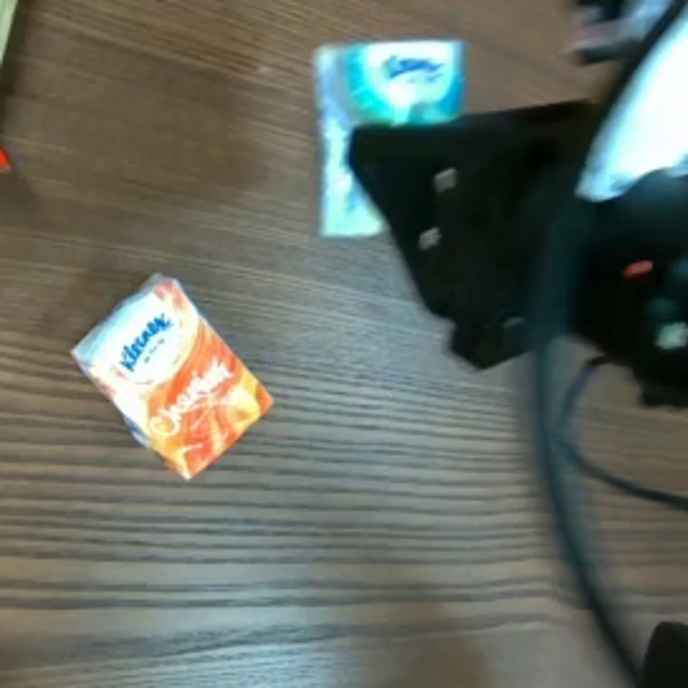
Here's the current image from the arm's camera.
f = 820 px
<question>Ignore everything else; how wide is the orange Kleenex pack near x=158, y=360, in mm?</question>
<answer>Close to 49 millimeters.</answer>
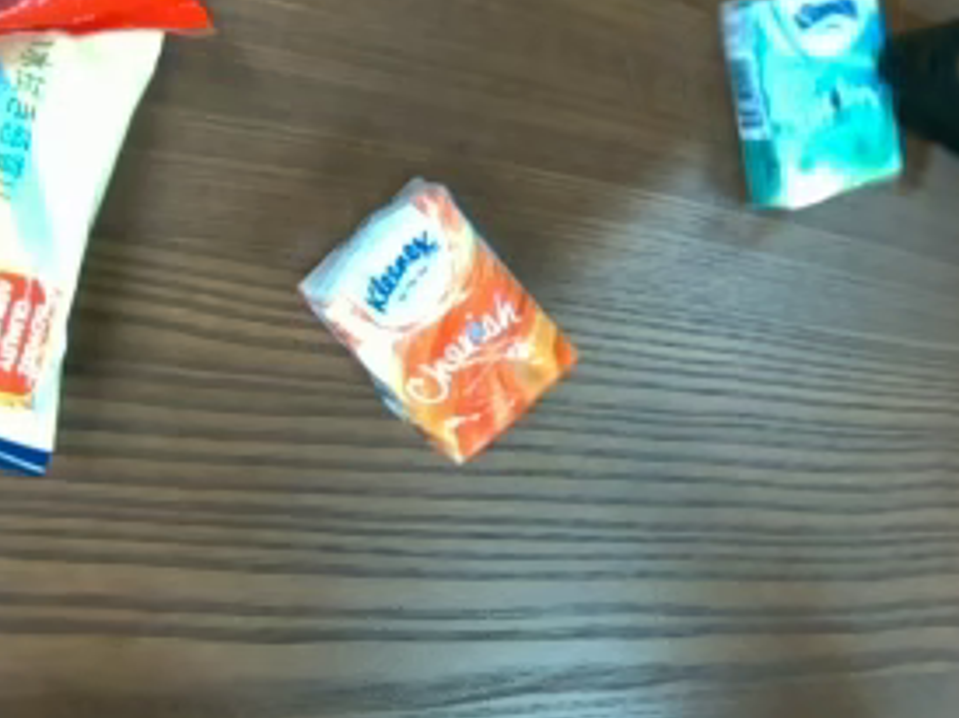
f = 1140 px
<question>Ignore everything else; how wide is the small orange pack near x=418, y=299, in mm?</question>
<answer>Close to 51 millimeters.</answer>
